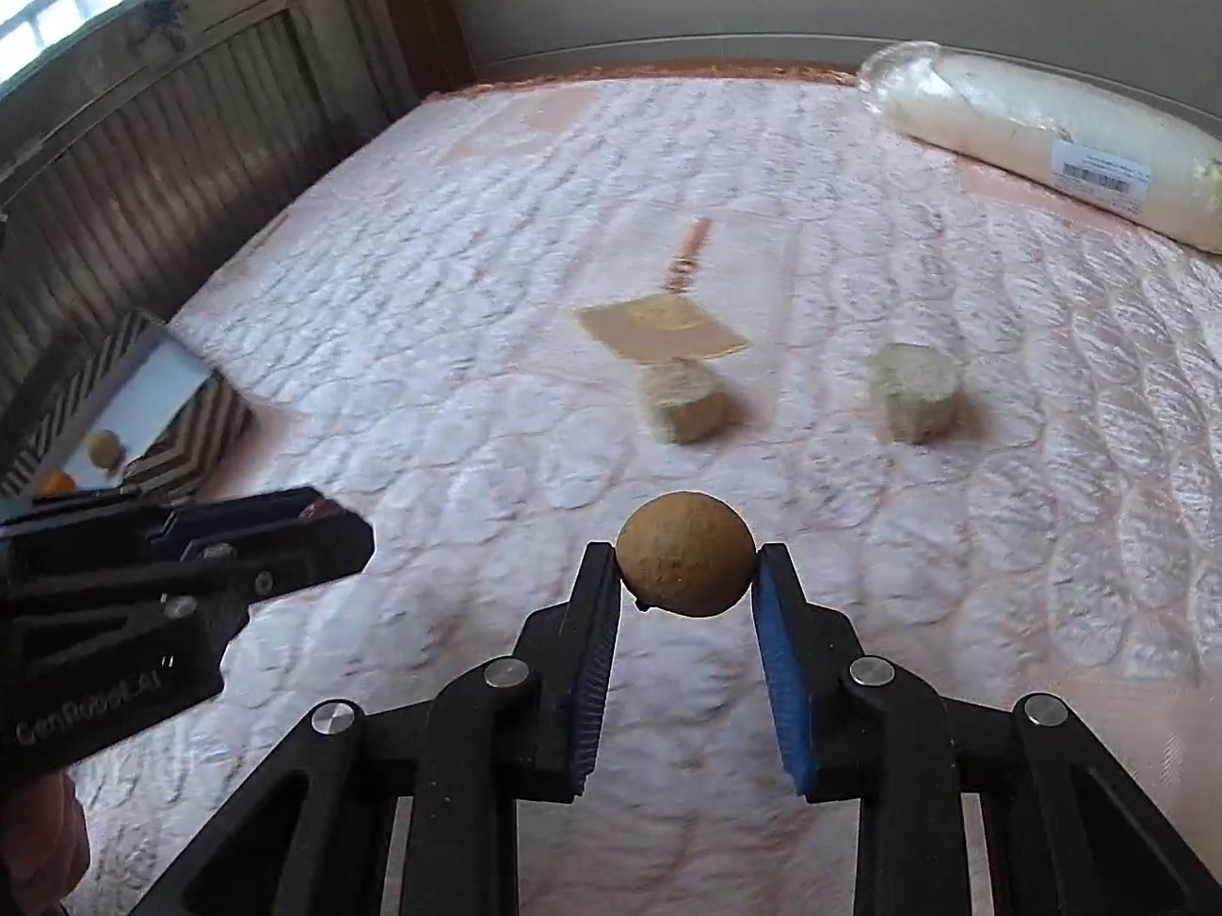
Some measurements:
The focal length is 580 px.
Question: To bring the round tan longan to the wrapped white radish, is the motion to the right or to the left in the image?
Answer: Right.

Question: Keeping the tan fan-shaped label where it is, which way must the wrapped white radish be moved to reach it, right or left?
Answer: Left.

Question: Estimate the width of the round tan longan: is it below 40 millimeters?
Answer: Yes.

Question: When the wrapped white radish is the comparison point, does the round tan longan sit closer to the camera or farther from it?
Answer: Closer.

